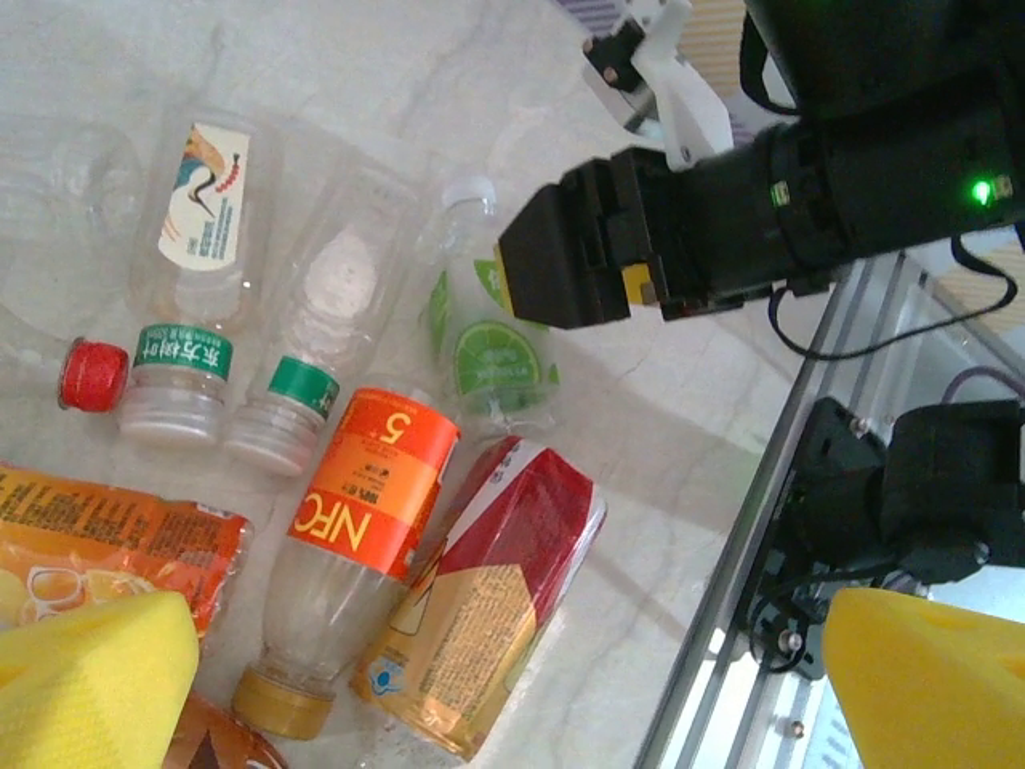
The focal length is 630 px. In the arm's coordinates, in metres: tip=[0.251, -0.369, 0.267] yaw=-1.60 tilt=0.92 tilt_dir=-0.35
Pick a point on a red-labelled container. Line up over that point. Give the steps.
Red-labelled container: pixel (497, 593)
Going straight down, the gripper lands at: (321, 641)
Gap right in the picture: about 0.070 m
Gap up in the picture: about 0.020 m
Picture right, in the arm's axes = (cos(yaw), sin(yaw)) = (cos(-1.60), sin(-1.60)) = (-0.029, -1.000)
Picture up, in the arm's axes = (-sin(yaw), cos(yaw)) = (1.000, -0.029)
Move = gap right * picture right + gap up * picture up = 0.070 * (-0.029, -1.000) + 0.020 * (1.000, -0.029) = (0.018, -0.071) m
Target = tip + move = (0.251, -0.369) + (0.018, -0.071) = (0.269, -0.440) m
Distance to move = sqrt(0.018^2 + (-0.071)^2) = 0.073 m
Already lined up (within 0.02 m)? 0.073 >= 0.02, so no
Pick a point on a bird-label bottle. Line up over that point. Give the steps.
Bird-label bottle: pixel (192, 241)
Going straight down, the gripper lands at: (321, 641)
Gap right in the picture: about -0.077 m
Gap up in the picture: about 0.166 m
Picture right, in the arm's axes = (cos(yaw), sin(yaw)) = (cos(-1.60), sin(-1.60)) = (-0.029, -1.000)
Picture up, in the arm's axes = (-sin(yaw), cos(yaw)) = (1.000, -0.029)
Move = gap right * picture right + gap up * picture up = -0.077 * (-0.029, -1.000) + 0.166 * (1.000, -0.029) = (0.168, 0.072) m
Target = tip + move = (0.251, -0.369) + (0.168, 0.072) = (0.419, -0.297) m
Distance to move = sqrt(0.168^2 + 0.072^2) = 0.183 m
Already lined up (within 0.02 m)? 0.183 >= 0.02, so no
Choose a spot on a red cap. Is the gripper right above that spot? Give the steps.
Red cap: pixel (92, 374)
Going straight down, the gripper lands at: (321, 641)
Gap right in the picture: about -0.106 m
Gap up in the picture: about 0.104 m
Picture right, in the arm's axes = (cos(yaw), sin(yaw)) = (cos(-1.60), sin(-1.60)) = (-0.029, -1.000)
Picture up, in the arm's axes = (-sin(yaw), cos(yaw)) = (1.000, -0.029)
Move = gap right * picture right + gap up * picture up = -0.106 * (-0.029, -1.000) + 0.104 * (1.000, -0.029) = (0.107, 0.103) m
Target = tip + move = (0.251, -0.369) + (0.107, 0.103) = (0.358, -0.266) m
Distance to move = sqrt(0.107^2 + 0.103^2) = 0.149 m
Lined up (within 0.02 m)? 0.149 >= 0.02, so no
